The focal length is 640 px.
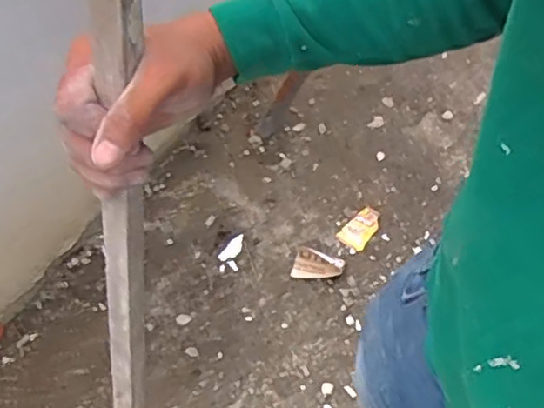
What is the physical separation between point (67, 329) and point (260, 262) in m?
0.485

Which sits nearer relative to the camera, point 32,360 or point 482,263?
point 482,263

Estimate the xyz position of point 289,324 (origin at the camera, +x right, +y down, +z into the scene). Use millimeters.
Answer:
(41, 280, 1494)

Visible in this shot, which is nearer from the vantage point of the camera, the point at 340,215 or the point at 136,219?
the point at 136,219

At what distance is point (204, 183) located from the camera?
1.720 meters

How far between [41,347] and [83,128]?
1.262m

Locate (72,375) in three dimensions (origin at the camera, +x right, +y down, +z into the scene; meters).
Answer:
(-0.454, 0.391, 1.469)

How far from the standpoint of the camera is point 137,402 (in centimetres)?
61.5

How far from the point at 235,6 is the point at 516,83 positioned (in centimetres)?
23.7

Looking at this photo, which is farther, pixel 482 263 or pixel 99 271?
pixel 99 271

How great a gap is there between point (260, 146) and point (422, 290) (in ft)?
3.956

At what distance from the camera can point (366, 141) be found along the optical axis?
1.755 m

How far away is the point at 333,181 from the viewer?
170.0 cm

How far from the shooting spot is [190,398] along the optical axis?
1411 millimetres

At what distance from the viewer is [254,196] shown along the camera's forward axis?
1701mm

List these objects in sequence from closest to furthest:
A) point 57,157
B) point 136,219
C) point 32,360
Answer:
point 136,219
point 57,157
point 32,360

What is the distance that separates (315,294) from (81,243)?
58.8cm

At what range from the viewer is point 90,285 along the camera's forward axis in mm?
1570

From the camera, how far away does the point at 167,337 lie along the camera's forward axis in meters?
1.492

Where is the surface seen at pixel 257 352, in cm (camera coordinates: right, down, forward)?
(-3.4, 33.9, 146.5)

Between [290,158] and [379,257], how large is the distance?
1.222 ft

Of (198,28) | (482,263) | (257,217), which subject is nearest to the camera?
(482,263)

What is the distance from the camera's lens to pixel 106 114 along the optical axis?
380 mm
